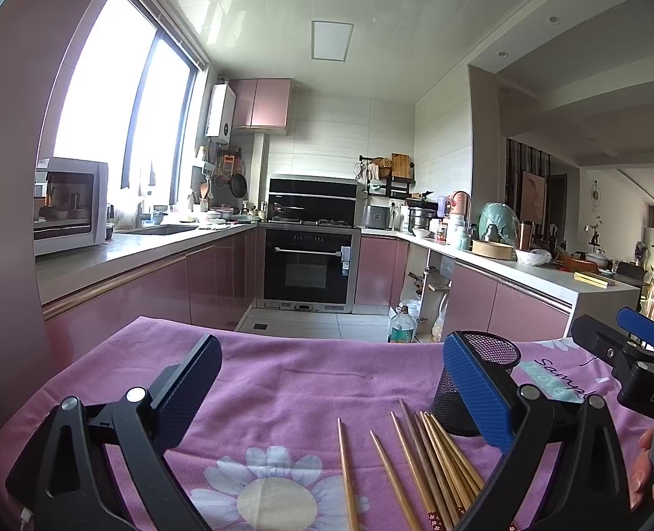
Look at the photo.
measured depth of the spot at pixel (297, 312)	2.35 m.
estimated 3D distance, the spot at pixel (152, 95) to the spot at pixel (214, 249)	1.22 m.
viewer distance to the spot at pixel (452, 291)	1.33 m.
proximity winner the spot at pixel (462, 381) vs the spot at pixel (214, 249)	The spot at pixel (462, 381).
